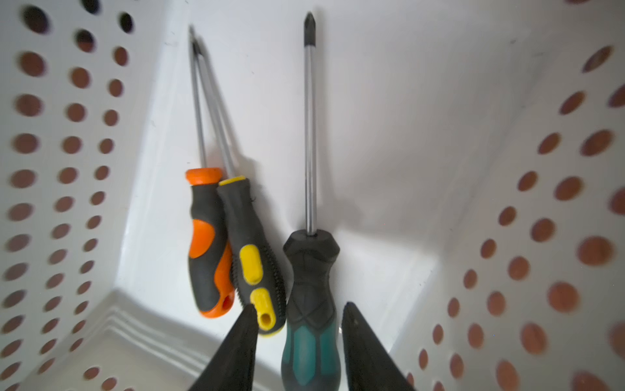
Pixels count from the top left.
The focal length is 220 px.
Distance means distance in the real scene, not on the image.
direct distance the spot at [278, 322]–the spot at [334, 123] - 10.2 cm
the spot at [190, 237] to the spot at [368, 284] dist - 11.4 cm
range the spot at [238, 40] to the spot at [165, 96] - 5.2 cm
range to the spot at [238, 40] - 11.5 cm
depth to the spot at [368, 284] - 12.7 cm
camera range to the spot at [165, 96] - 12.7 cm
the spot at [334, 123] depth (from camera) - 11.5 cm
